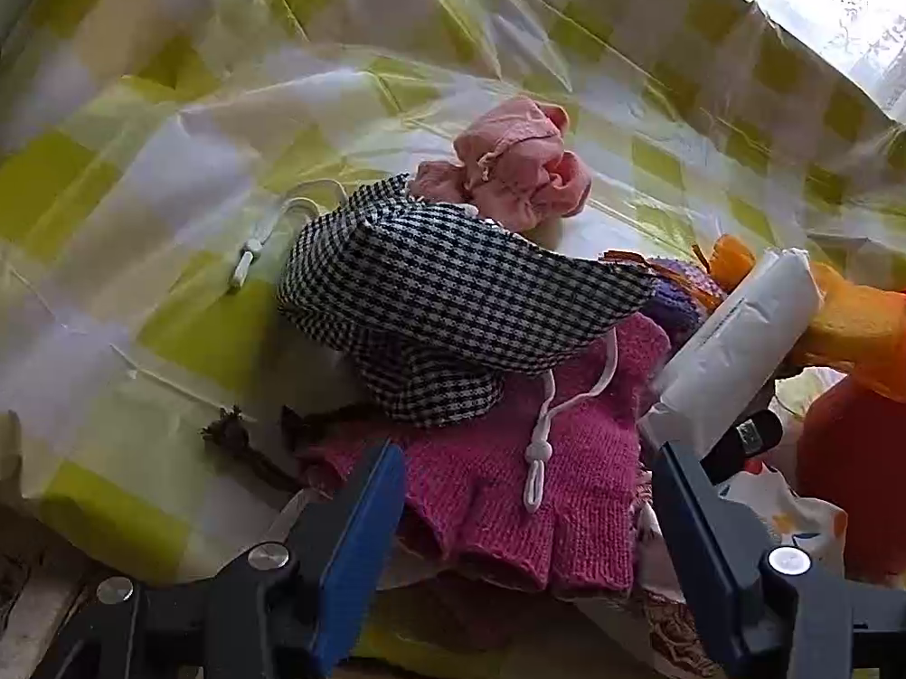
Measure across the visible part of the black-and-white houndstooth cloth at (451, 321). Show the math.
Real size ≈ 6.9 cm
Endpoints: (413, 421), (490, 221)
Size in the image = √((490 − 413)² + (421 − 221)²) = 214 px
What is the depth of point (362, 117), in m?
0.317
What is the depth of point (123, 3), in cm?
19.2
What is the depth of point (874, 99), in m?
0.593
